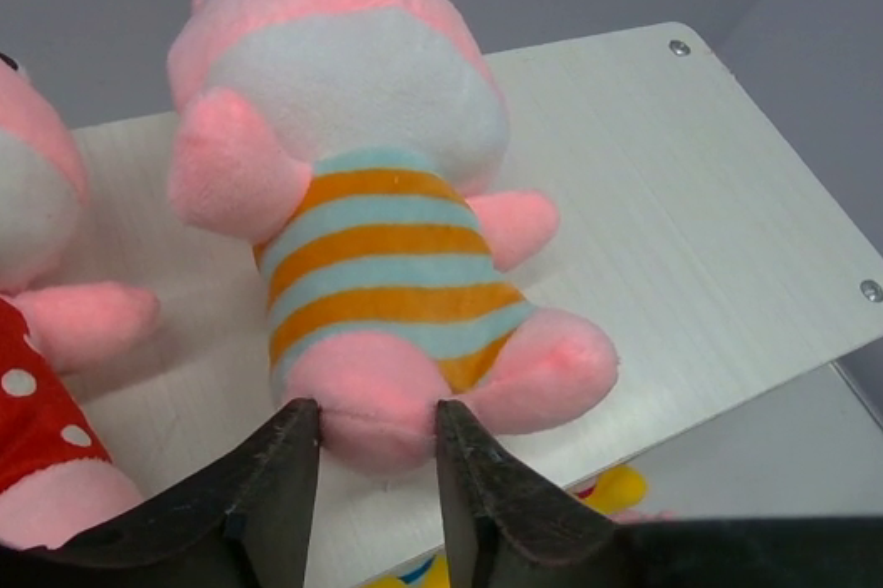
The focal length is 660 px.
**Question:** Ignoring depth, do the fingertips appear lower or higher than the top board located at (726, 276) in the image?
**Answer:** lower

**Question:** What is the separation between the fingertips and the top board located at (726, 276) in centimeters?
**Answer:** 20.3

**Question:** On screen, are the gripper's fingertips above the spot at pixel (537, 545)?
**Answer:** yes

